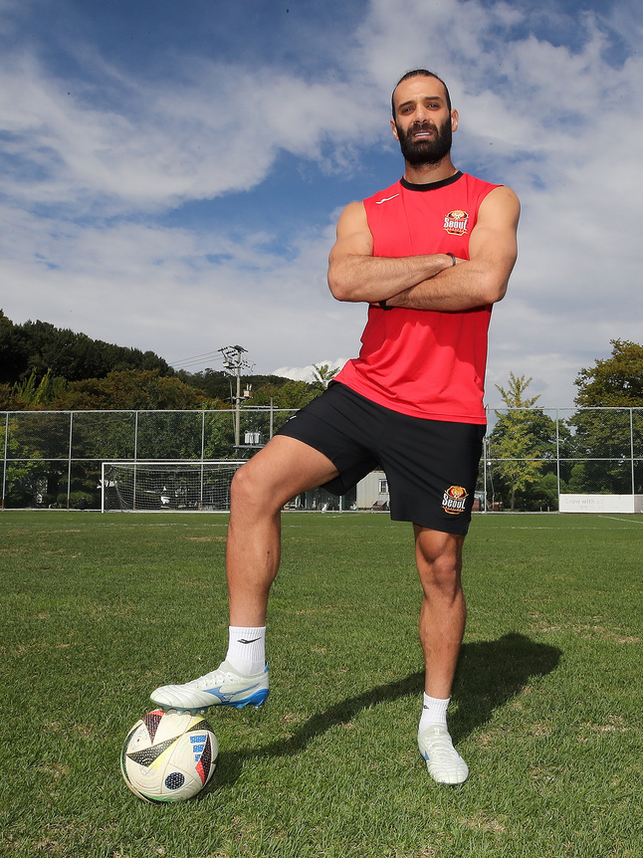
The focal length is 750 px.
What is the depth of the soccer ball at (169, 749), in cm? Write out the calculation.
Opposite edges: (122, 754), (218, 754)
True size ≈ 26.4 cm
Size in pixels = 218 - 122 = 96 px
Distance = focal length · true size / size in pixels = 750 · 26.4 / 96 = 206.2 cm
